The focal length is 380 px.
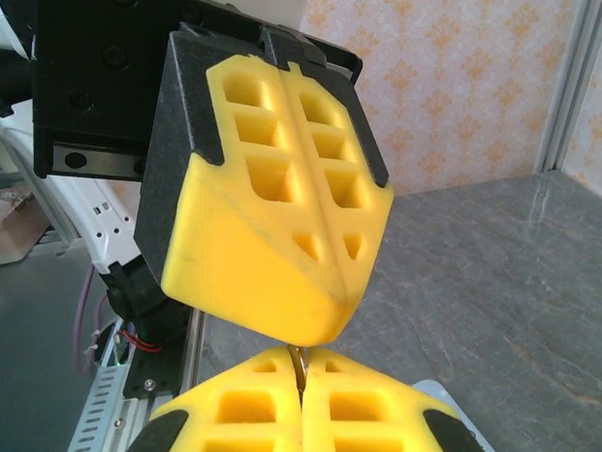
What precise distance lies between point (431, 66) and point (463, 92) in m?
0.088

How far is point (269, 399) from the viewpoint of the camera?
71 mm

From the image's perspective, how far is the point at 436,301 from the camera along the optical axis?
20.79 inches

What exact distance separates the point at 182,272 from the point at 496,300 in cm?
53.5

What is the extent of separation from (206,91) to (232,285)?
0.040 m

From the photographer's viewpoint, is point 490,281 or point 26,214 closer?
point 490,281

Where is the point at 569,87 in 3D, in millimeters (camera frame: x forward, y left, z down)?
(712, -512, -263)

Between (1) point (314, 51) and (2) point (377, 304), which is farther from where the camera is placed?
(2) point (377, 304)

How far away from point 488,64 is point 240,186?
2.542ft

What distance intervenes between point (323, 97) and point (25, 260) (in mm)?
846

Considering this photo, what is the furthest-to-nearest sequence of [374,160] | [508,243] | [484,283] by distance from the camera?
[508,243]
[484,283]
[374,160]

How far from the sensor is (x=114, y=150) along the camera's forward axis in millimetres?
122

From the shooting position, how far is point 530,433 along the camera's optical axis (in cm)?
37.5

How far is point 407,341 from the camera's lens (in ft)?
1.576

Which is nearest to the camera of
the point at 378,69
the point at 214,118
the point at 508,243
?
the point at 214,118

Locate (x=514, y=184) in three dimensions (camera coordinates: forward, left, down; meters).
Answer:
(0.742, -0.422, -0.082)

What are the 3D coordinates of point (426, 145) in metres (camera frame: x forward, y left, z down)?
(0.770, -0.255, -0.165)

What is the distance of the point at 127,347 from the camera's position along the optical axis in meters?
0.523

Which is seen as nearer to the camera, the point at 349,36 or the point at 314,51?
the point at 314,51

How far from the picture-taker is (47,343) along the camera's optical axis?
0.554 m

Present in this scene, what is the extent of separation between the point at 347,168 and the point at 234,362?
1.488 feet

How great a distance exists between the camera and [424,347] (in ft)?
1.539

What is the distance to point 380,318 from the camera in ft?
1.689
